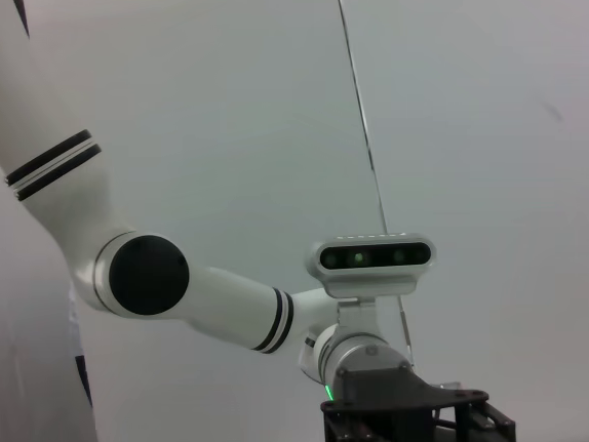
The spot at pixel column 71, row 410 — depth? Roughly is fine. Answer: 135 cm
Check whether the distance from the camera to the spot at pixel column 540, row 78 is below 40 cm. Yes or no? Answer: no
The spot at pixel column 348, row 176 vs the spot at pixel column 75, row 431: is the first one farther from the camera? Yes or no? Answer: no
